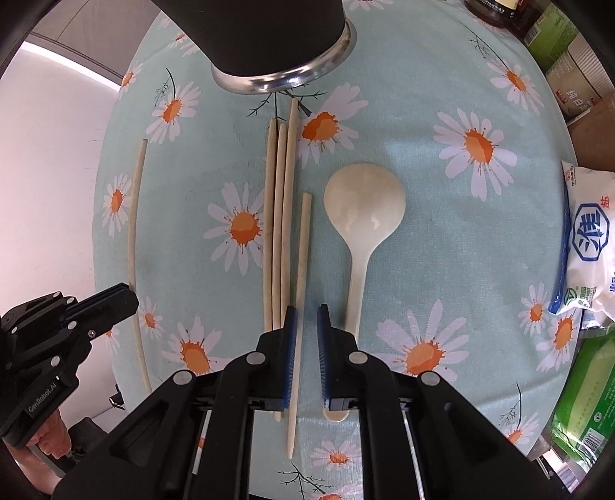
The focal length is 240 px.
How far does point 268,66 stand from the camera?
115mm

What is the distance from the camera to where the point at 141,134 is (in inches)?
6.29

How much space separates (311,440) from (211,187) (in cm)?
19.1

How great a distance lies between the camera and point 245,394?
0.199ft

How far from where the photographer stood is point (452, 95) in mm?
106

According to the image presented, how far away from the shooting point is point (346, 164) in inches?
4.86

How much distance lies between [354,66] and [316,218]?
0.111 meters

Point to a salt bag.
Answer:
(592, 239)

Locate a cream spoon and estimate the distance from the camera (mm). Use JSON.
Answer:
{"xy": [363, 215], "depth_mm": 113}

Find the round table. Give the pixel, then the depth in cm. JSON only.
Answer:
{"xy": [423, 77], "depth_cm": 10.9}

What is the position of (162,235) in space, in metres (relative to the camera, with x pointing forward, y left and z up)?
(0.153, 0.106, 0.015)

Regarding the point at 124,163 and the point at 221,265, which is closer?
the point at 221,265

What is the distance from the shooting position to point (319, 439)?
132 millimetres

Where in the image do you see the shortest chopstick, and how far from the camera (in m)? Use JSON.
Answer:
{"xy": [302, 246], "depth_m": 0.130}

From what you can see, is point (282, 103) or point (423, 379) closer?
point (423, 379)

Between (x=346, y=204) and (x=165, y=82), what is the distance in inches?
8.63

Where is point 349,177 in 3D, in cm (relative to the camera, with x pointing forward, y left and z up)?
(11.7, -2.4, 4.1)

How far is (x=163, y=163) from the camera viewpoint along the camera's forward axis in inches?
6.00

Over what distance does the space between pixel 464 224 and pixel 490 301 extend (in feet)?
0.163

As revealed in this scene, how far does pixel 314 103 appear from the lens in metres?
0.126

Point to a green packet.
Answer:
(584,404)

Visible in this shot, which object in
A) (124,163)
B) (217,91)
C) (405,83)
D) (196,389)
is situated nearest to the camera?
(196,389)
